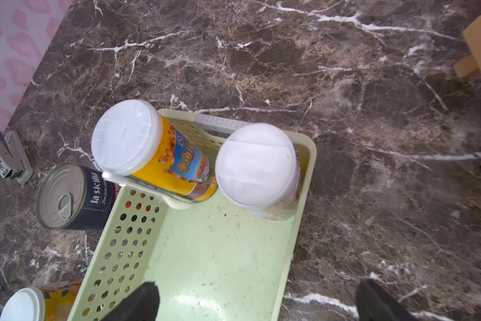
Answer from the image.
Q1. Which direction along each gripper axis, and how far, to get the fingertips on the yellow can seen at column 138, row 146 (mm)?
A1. 99mm to the left, 31mm up, 103mm forward

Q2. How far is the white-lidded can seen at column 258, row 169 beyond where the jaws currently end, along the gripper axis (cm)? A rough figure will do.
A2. ~8cm

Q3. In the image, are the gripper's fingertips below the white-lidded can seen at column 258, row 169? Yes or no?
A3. yes

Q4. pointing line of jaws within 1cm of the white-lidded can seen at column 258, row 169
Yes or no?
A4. no

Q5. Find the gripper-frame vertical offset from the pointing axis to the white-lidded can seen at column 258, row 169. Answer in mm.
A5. 20mm up

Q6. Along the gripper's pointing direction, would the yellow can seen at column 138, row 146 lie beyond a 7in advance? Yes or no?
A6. no

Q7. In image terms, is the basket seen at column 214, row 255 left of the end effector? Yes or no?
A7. yes

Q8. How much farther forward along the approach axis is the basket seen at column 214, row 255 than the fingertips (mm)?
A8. ~142mm

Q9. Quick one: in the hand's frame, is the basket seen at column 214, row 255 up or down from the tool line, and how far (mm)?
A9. 126mm down

